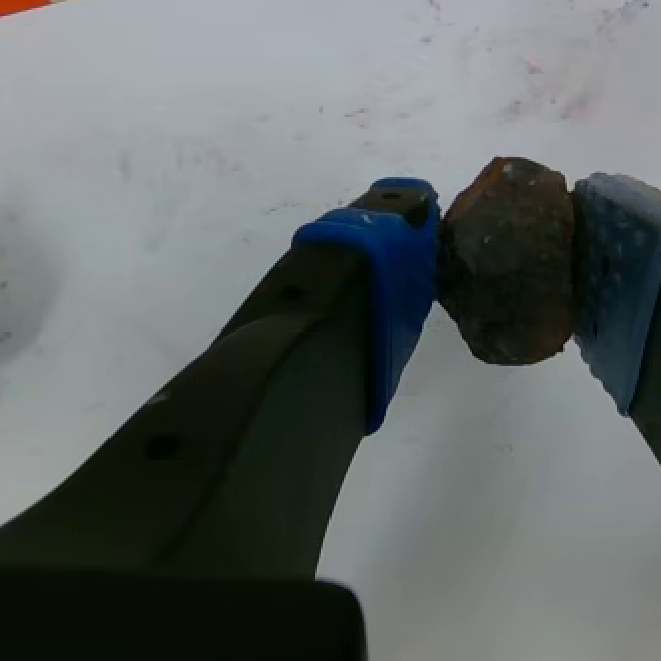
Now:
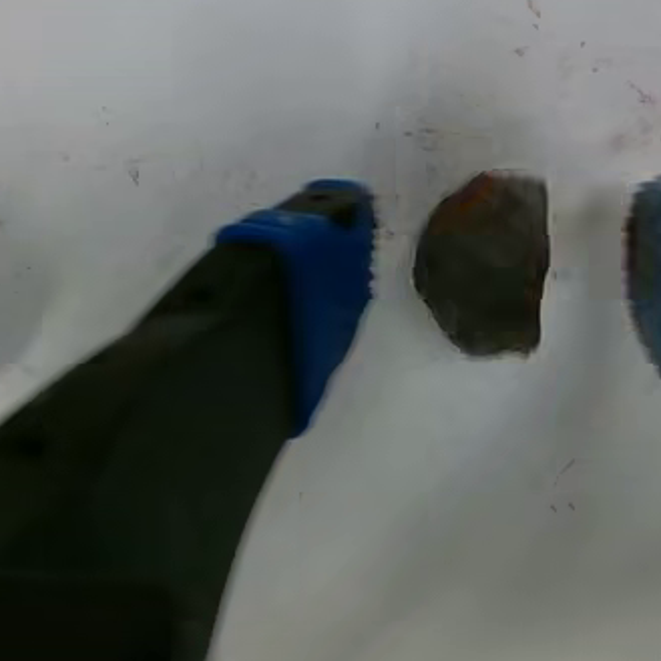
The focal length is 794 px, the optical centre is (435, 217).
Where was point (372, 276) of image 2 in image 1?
moved
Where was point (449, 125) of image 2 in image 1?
[378, 104]
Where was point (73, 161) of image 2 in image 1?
[74, 160]
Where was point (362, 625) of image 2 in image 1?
[352, 582]
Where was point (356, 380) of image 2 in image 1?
hidden
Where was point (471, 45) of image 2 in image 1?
[388, 38]
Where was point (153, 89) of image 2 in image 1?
[138, 94]
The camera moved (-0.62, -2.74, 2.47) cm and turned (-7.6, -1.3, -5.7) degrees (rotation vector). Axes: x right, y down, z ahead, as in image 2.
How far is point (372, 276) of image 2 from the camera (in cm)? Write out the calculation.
Match in image 1: it moved, so can't triangulate
Depth ≈ 12.8 cm
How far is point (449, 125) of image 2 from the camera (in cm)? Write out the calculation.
Match in image 1: (378, 104)
Lens distortion: small
Corrected for the turn = (378, 104) rotated by (7.6, 1.3, 5.7) degrees = (412, -10)
Shift in y = -10 - 125 = -135 px
Pixels from centre = -10 - 217 = -227 px
Depth = (focal length * move down - pixels from centre * move ahead) / shift = (794 * (-2.74) - (-227) * 2.47) / (-135) = (-2175.56 - (-560.69)) / (-135) = -1614.87 / (-135) = 12.0 cm
